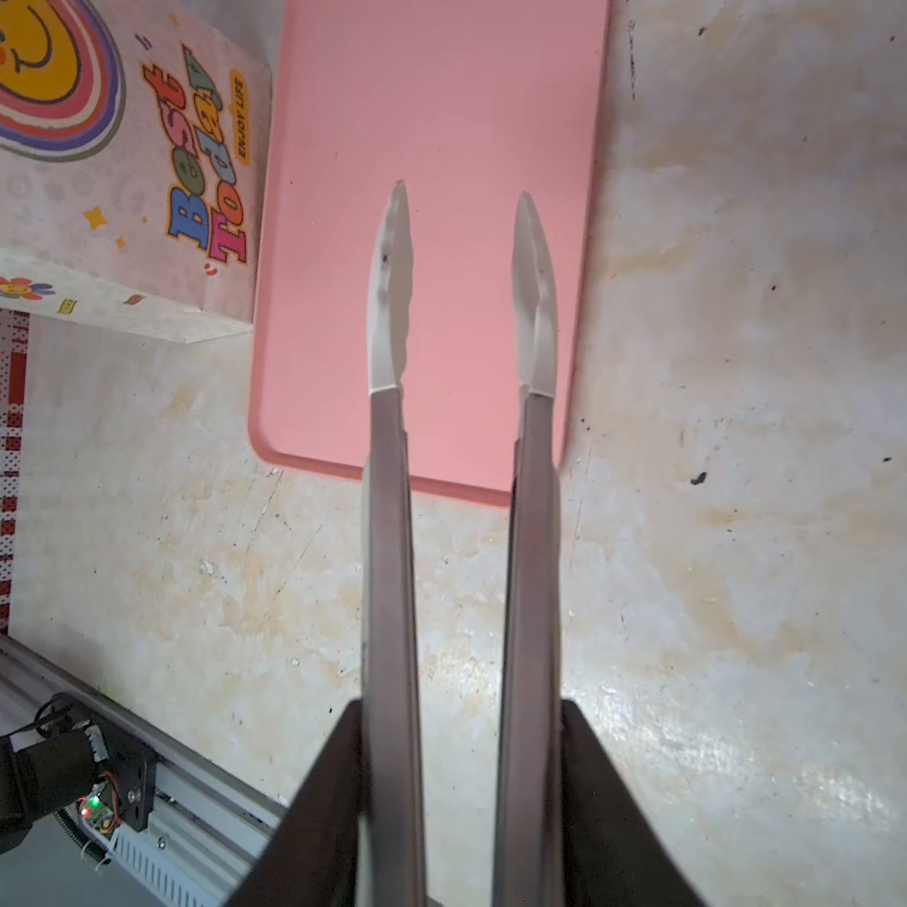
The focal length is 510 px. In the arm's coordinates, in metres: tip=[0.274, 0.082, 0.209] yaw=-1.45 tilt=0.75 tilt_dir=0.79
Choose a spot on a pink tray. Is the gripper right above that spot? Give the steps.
Pink tray: at (438, 95)
Spot straight below the gripper: (445, 734)
Error right in the picture ~ -0.113 m
Error up in the picture ~ 0.291 m
Picture right, in the arm's axes = (cos(yaw), sin(yaw)) = (cos(-1.45), sin(-1.45)) = (0.121, -0.993)
Picture up, in the arm's axes = (-sin(yaw), cos(yaw)) = (0.993, 0.121)
Move = error right * picture right + error up * picture up = -0.113 * (0.121, -0.993) + 0.291 * (0.993, 0.121) = (0.275, 0.147) m
New position = tip + move = (0.274, 0.082) + (0.275, 0.147) = (0.549, 0.229) m
Distance to move = sqrt(0.275**2 + 0.147**2) = 0.312 m
Lined up (within 0.02 m)? 0.312 >= 0.02, so no
